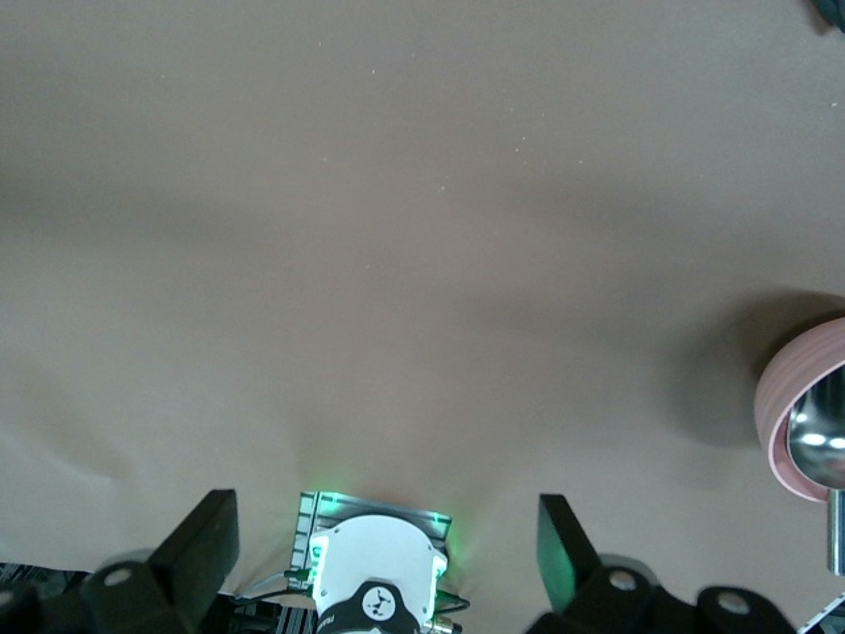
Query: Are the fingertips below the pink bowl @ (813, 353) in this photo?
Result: Yes.
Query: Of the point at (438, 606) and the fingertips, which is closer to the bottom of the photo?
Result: The point at (438, 606) is closer to the bottom edge than the fingertips.
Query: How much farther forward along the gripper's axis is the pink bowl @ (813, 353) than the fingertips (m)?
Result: The along-axis distance from the fingertips to the pink bowl @ (813, 353) works out to 0.272 meters.
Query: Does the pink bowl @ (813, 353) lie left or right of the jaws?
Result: The side of the gripper that the pink bowl @ (813, 353) is on is the right.
